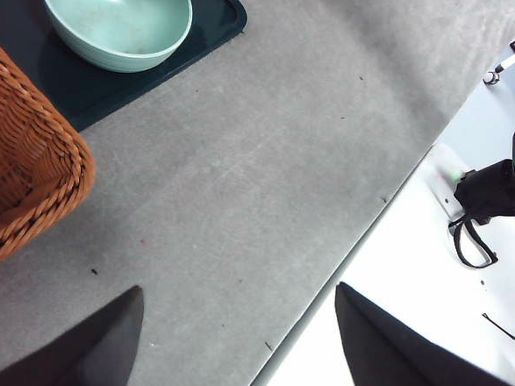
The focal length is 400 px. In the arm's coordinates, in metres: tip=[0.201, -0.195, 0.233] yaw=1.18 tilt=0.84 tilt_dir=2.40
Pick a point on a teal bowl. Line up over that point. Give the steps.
Teal bowl: pixel (125, 30)
Where the gripper would land: (142, 343)
Gap right in the image ≈ -0.046 m
Gap up in the image ≈ 0.279 m
Image right, in the arm's axes = (cos(yaw), sin(yaw)) = (cos(1.18), sin(1.18)) = (0.381, 0.925)
Image up, in the arm's axes = (-sin(yaw), cos(yaw)) = (-0.925, 0.381)
Move = gap right × image right + gap up × image up = -0.046 × (0.381, 0.925) + 0.279 × (-0.925, 0.381) = (-0.276, 0.064) m
Target = tip + move = (0.201, -0.195) + (-0.276, 0.064) = (-0.075, -0.131) m
Distance to move = √((-0.276)² + 0.064²) = 0.283 m
Lined up to begin with (within 0.02 m)? 0.283 ≥ 0.02, so no
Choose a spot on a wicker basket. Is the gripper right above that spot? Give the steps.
Wicker basket: pixel (25, 166)
Where the gripper would land: (142, 343)
Gap right in the image ≈ -0.101 m
Gap up in the image ≈ 0.119 m
Image right, in the arm's axes = (cos(yaw), sin(yaw)) = (cos(1.18), sin(1.18)) = (0.381, 0.925)
Image up, in the arm's axes = (-sin(yaw), cos(yaw)) = (-0.925, 0.381)
Move = gap right × image right + gap up × image up = -0.101 × (0.381, 0.925) + 0.119 × (-0.925, 0.381) = (-0.149, -0.048) m
Target = tip + move = (0.201, -0.195) + (-0.149, -0.048) = (0.052, -0.243) m
Distance to move = √((-0.149)² + (-0.048)²) = 0.157 m
Lined up (within 0.02 m)? 0.157 ≥ 0.02, so no
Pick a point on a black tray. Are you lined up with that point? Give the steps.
Black tray: pixel (85, 91)
Where the gripper would land: (142, 343)
Gap right in the image ≈ -0.070 m
Gap up in the image ≈ 0.202 m
Image right, in the arm's axes = (cos(yaw), sin(yaw)) = (cos(1.18), sin(1.18)) = (0.381, 0.925)
Image up, in the arm's axes = (-sin(yaw), cos(yaw)) = (-0.925, 0.381)
Move = gap right × image right + gap up × image up = -0.070 × (0.381, 0.925) + 0.202 × (-0.925, 0.381) = (-0.214, 0.012) m
Target = tip + move = (0.201, -0.195) + (-0.214, 0.012) = (-0.013, -0.183) m
Distance to move = √((-0.214)² + 0.012²) = 0.214 m
Lined up (within 0.02 m)? 0.214 ≥ 0.02, so no
